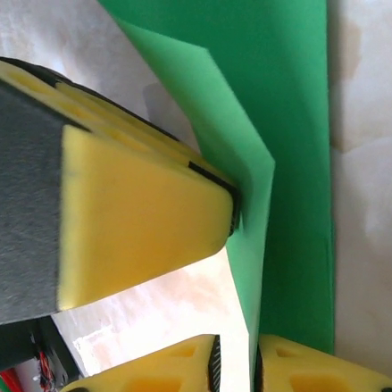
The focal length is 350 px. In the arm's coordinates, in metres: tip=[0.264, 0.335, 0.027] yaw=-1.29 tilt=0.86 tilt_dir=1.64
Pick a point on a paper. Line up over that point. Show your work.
Paper: at (292, 134)
Going straight down, the gripper lands at: (274, 329)
Offset right in the picture ≈ 0.004 m
Offset up in the picture ≈ 0.056 m
Picture right, in the arm's axes = (cos(yaw), sin(yaw)) = (cos(-1.29), sin(-1.29)) = (0.277, -0.961)
Picture up, in the arm's axes = (-sin(yaw), cos(yaw)) = (0.961, 0.277)
Move = offset right × picture right + offset up × picture up = 0.004 × (0.277, -0.961) + 0.056 × (0.961, 0.277) = (0.055, 0.012) m
Target = tip + move = (0.264, 0.335) + (0.055, 0.012) = (0.319, 0.347) m
Length of the move = √(0.055² + 0.012²) = 0.056 m
Lined up to begin with (within 0.02 m)? 0.056 ≥ 0.02, so no
